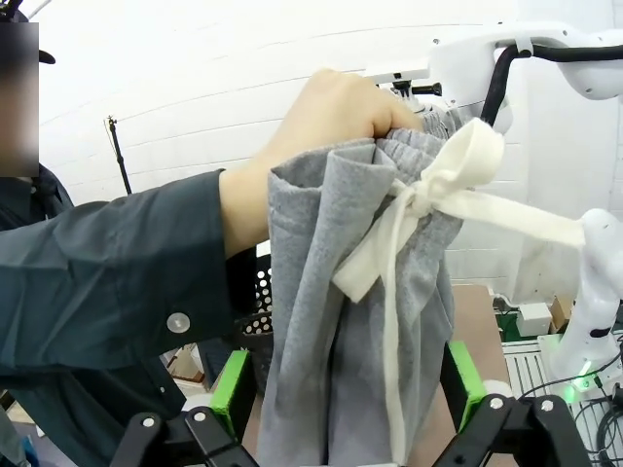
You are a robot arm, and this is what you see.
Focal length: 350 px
- 3D distance between point (76, 300) and point (243, 104): 5.6 ft
- depth reading for point (76, 300): 0.5 ft
- point (165, 33) vs point (91, 284) nearer: point (91, 284)
- camera range to point (600, 302): 1.7 ft
- point (88, 68) range from camera: 5.8 ft
- point (134, 129) depth: 6.3 ft
